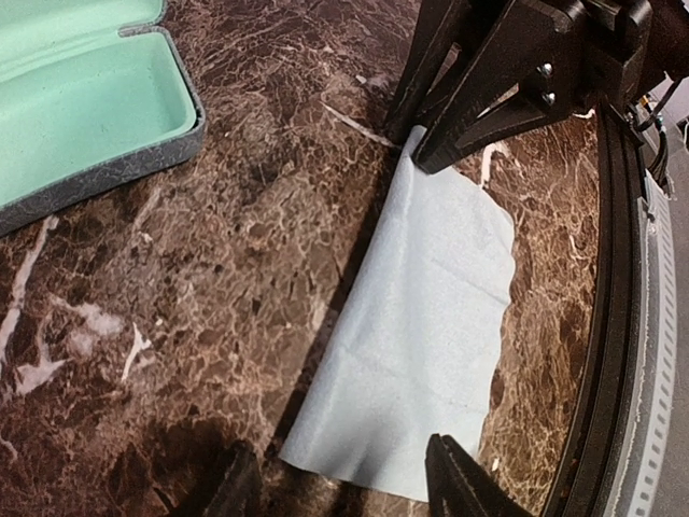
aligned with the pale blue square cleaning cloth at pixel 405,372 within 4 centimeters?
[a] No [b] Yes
b
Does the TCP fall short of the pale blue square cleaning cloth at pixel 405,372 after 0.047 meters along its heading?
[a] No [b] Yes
a
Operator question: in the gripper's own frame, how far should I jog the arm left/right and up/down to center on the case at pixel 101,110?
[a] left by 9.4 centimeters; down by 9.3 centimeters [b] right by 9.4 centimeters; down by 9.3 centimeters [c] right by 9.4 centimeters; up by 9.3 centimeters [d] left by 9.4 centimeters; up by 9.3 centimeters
d
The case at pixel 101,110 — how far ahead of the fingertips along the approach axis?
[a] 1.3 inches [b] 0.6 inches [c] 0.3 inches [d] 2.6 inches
d
